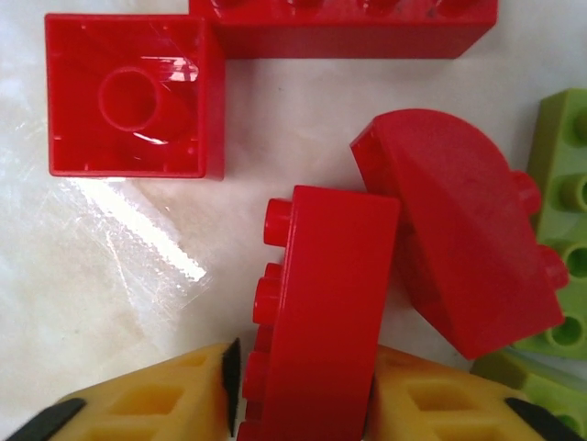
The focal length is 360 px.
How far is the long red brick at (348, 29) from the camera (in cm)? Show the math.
True span ≈ 5.8 cm
Edges: (215, 29), (490, 29)
Span in the image = 490 - 215 = 275 px
Distance from the camera = focal length · true span / span in the image = 360 · 5.8 / 275 = 7.6 cm
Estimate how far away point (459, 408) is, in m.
0.07
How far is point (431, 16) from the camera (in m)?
0.07
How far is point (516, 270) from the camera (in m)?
0.06
